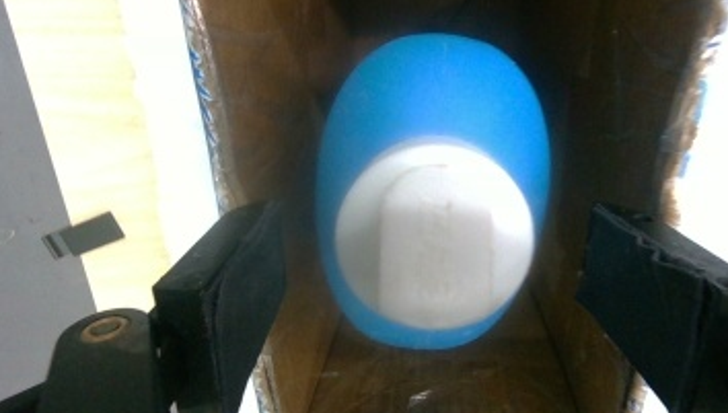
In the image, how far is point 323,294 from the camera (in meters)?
0.169

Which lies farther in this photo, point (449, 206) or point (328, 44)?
point (328, 44)

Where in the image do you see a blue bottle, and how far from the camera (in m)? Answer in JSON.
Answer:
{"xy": [434, 144], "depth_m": 0.068}

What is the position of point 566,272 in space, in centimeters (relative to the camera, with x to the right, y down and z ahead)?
(7.0, 2.3, 15.1)

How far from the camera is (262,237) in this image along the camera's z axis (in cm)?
8.3

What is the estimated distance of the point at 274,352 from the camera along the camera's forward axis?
11.5 cm

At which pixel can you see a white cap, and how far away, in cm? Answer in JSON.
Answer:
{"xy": [434, 245], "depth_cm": 6.8}

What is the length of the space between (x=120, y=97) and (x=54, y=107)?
0.048 metres

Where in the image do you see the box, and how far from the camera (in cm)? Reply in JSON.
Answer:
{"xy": [587, 105], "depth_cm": 13.1}

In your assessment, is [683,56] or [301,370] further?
[301,370]

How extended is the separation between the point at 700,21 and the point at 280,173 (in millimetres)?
103

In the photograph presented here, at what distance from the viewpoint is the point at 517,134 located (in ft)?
0.290

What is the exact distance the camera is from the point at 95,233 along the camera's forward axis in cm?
32.6

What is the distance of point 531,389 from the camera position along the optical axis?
147 millimetres

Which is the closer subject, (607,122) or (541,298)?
(607,122)

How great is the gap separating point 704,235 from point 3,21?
1.211 m

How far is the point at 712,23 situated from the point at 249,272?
0.094 metres

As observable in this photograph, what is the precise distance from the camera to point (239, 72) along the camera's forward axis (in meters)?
0.106

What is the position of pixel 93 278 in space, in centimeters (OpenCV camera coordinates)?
(-20.0, 5.3, 34.0)

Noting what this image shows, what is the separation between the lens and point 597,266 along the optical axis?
8.6 centimetres
